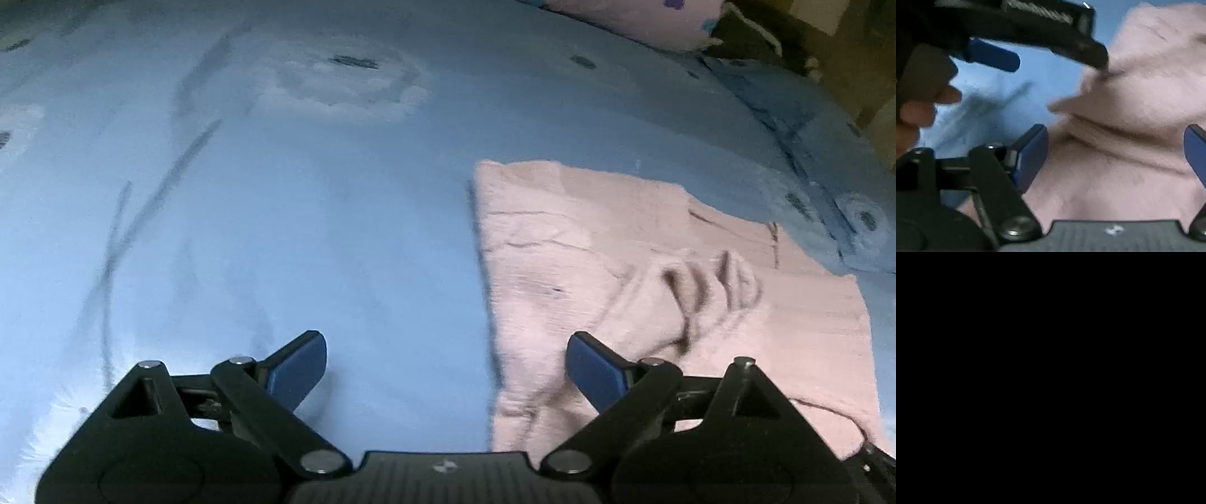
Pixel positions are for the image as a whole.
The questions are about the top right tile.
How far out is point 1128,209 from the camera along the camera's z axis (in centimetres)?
19.4

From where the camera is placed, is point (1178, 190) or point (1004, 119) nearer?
point (1178, 190)

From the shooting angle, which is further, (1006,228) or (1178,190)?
(1178,190)

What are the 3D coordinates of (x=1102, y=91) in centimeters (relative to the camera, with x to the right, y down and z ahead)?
(3.6, -2.4, 23.0)

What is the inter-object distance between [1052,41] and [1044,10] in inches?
0.73

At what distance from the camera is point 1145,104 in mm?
208

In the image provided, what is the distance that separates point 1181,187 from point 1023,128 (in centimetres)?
14.0

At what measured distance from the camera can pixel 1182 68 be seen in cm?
23.9

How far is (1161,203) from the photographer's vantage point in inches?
7.52

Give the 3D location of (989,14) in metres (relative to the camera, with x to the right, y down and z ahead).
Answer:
(-0.033, -0.055, 0.160)

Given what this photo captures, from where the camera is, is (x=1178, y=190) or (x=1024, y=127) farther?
(x=1024, y=127)

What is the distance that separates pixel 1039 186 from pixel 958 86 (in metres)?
0.18

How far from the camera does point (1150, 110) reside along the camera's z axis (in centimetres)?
20.3

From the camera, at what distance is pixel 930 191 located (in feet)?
0.25

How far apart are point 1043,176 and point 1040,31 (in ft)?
0.33

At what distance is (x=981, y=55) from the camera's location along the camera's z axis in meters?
0.28

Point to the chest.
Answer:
(1191,70)

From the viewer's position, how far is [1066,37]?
6.88 inches
